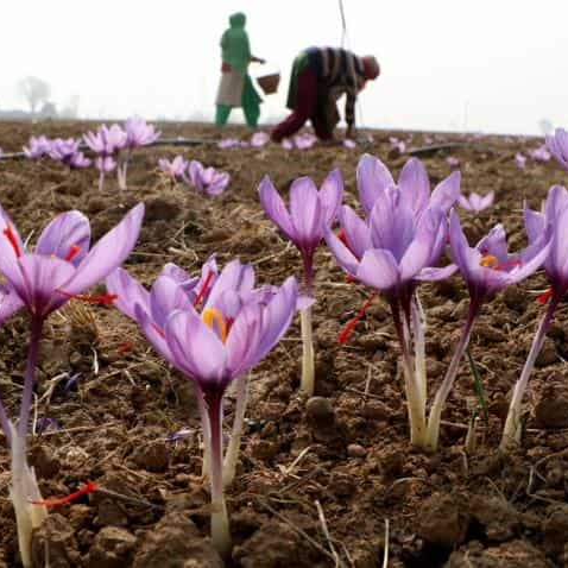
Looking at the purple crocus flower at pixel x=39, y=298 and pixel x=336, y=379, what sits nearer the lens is the purple crocus flower at pixel x=39, y=298.
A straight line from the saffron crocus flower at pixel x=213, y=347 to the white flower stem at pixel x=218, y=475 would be 6.0 centimeters long.
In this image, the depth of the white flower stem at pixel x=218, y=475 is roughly 35.2 centimeters.
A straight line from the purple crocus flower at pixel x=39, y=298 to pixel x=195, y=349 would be 6.0 centimeters long.
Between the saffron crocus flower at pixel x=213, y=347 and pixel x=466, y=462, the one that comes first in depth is the saffron crocus flower at pixel x=213, y=347.
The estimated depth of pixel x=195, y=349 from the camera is 31.9 centimeters.
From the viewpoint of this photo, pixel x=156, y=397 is 51.0 centimeters away.
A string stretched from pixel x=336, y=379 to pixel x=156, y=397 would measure 9.6 centimeters.
